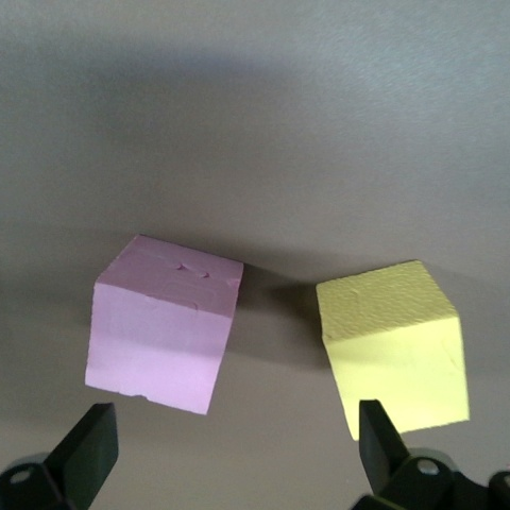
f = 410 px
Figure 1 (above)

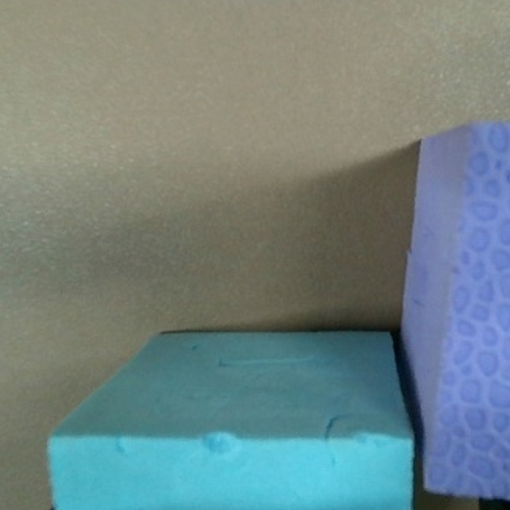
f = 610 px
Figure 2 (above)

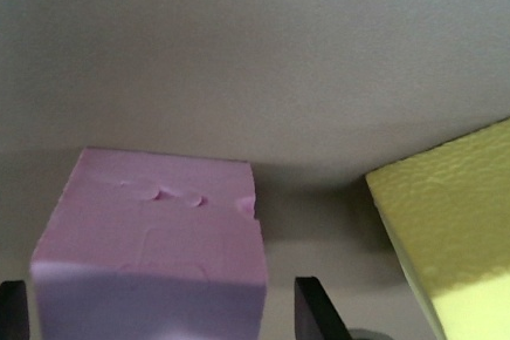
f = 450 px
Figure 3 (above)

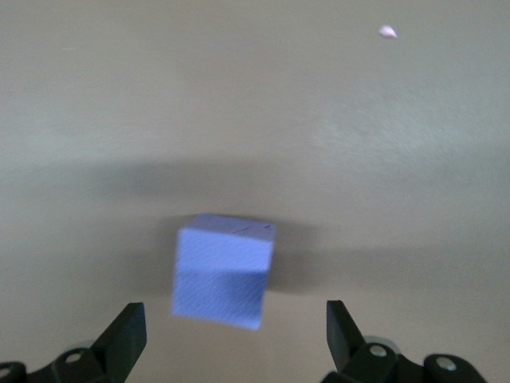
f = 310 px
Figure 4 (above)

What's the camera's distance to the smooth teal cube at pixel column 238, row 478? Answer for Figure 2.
I'd say 9.6 centimeters.
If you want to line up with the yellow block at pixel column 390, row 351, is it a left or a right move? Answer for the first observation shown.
Right, as far as I can tell.
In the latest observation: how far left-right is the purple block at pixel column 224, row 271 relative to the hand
That's 1.0 centimeters to the left.
